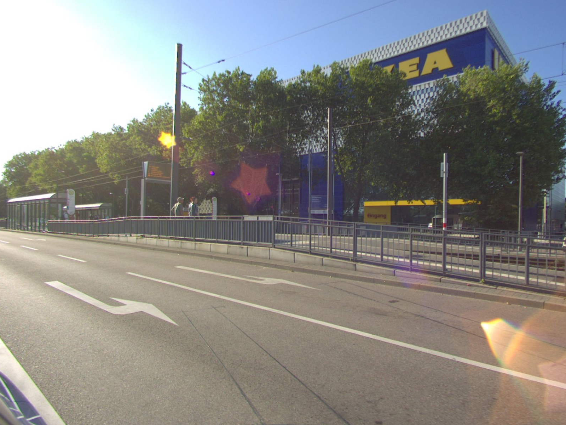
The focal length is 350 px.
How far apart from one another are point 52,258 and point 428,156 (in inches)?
1378

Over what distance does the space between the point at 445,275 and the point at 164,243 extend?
11121mm

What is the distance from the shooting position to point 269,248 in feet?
36.7

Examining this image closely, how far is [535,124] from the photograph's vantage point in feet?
106

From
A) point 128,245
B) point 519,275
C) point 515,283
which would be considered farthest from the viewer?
point 128,245

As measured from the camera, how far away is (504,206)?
33.0 m

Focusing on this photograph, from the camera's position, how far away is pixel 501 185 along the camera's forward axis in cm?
3030

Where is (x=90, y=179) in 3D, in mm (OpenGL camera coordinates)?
(-36943, 6113, -67682)

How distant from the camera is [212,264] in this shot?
10.9m

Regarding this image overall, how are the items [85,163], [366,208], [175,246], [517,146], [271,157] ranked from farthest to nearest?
1. [85,163]
2. [366,208]
3. [271,157]
4. [517,146]
5. [175,246]

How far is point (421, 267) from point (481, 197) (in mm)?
27660

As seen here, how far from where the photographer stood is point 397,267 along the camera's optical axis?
326 inches

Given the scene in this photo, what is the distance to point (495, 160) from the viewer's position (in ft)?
99.4

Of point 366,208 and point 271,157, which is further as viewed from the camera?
point 366,208

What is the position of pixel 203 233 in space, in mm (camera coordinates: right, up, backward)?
(-2951, -743, -13097)

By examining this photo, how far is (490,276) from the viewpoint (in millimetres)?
7321

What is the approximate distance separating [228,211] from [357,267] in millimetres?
65054

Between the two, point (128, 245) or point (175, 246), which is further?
point (128, 245)

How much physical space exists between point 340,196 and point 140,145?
121ft

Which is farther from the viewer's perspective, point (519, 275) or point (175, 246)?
point (175, 246)

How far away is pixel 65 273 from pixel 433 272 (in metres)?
9.03

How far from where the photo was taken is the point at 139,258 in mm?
12484

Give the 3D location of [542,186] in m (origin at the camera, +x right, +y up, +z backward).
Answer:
(23.52, 2.26, -31.82)
